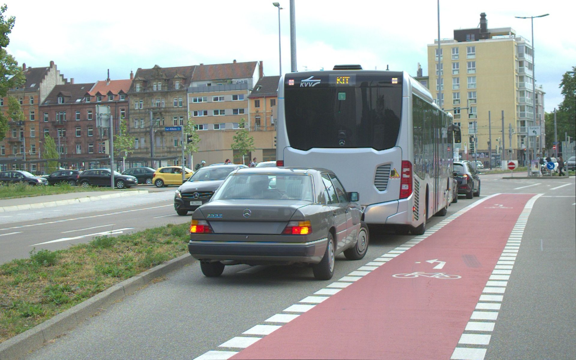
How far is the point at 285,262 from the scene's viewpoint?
12256mm

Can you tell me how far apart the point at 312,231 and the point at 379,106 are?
6.58 meters

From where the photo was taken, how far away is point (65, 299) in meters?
10.3

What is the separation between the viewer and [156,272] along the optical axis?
13.1 meters

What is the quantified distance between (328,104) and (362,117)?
0.67m

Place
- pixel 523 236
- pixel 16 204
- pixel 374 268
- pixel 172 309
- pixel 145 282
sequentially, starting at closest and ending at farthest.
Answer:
pixel 172 309
pixel 145 282
pixel 374 268
pixel 523 236
pixel 16 204

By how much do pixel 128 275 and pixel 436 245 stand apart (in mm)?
7598

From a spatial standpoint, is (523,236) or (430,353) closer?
(430,353)

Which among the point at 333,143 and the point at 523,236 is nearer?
the point at 333,143

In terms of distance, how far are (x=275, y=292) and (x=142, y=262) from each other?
3.14m

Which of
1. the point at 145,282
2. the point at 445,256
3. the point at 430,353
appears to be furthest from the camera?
the point at 445,256

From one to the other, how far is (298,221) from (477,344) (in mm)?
3913

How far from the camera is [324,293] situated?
11.9m

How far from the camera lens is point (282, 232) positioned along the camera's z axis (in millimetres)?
12210

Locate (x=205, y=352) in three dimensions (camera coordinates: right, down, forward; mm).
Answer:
(-647, 1407, 8248)

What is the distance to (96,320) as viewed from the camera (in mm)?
9838

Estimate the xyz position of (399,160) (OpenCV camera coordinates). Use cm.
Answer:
(202, -28, 1835)

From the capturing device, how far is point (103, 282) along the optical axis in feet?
40.1

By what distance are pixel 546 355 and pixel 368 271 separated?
6.29 metres

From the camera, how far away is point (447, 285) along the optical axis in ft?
41.8

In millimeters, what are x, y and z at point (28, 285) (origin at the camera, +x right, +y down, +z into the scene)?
(-2961, 1251, 11838)

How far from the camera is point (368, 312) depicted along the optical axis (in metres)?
10.6
